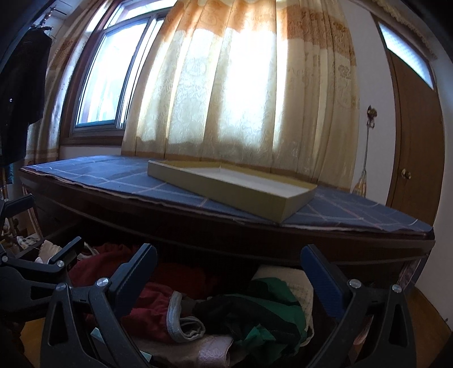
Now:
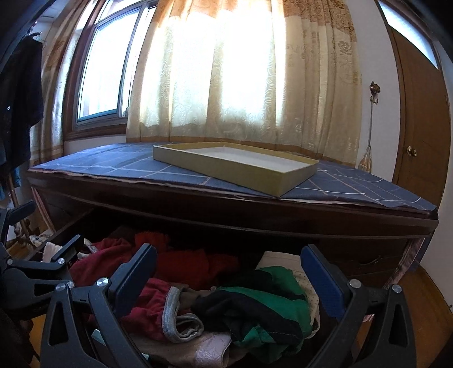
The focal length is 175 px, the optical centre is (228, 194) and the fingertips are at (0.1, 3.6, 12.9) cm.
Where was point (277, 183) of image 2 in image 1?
[279, 208]
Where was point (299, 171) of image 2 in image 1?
[301, 196]
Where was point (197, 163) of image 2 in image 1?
[193, 183]
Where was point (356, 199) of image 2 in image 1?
[356, 225]
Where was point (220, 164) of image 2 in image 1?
[219, 185]
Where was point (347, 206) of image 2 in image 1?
[348, 232]
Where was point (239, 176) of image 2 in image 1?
[238, 200]
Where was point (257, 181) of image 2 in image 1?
[257, 205]
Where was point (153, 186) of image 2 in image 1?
[146, 204]
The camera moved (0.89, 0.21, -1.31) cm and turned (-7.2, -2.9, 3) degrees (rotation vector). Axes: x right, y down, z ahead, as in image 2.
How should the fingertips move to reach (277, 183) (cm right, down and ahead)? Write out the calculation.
Same point in image 1: (279, 208)
Lens distortion: small
With the camera's turn undone = (279, 208) rotated by (7.2, 2.9, -3) degrees = (289, 183)
Disparity in x = 289 - 277 = 12 px
Pixels from centre = 289 - 228 = 61 px
Depth = (focal length * move right - pixels from centre * move ahead) / disparity = (175 * 0.89 - 61 * (-1.31)) / 12 = (155.75 - (-79.91)) / 12 = 235.66 / 12 = 19.6 cm
Right of the camera: about 5.6 cm
Down from the camera: about -1.4 cm
Offset = (right, down, depth) - fingertips = (5.6, -1.4, 19.6) - (0.1, 3.6, 12.9) = (5.5, -5.0, 6.7) cm
Between the fingers? no
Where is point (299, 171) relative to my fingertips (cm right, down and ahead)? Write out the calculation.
Same point in image 1: (301, 196)
Lens distortion: too large to triangulate
Estimated depth: about 24.5 cm
Right of the camera: about 10.7 cm
Down from the camera: about -3.5 cm
Offset = (right, down, depth) - fingertips = (10.7, -3.5, 24.5) - (0.1, 3.6, 12.9) = (10.6, -7.1, 11.6) cm
Between the fingers? no
